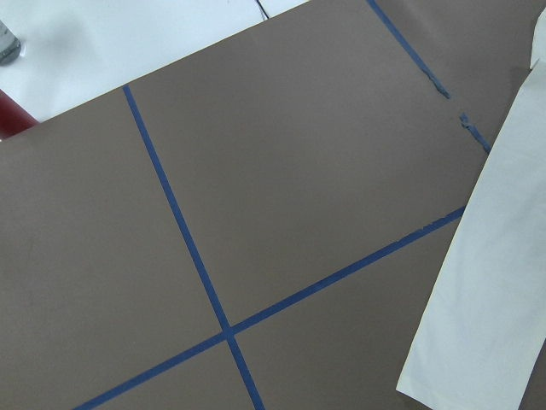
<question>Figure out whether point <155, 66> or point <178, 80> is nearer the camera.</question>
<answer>point <178, 80></answer>
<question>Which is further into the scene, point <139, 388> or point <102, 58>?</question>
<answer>point <102, 58></answer>
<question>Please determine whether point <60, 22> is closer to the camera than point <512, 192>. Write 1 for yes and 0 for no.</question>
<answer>0</answer>
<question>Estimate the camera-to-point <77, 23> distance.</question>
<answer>79.2 centimeters</answer>
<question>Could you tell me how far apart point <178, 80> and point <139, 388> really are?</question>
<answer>42.4 centimeters</answer>
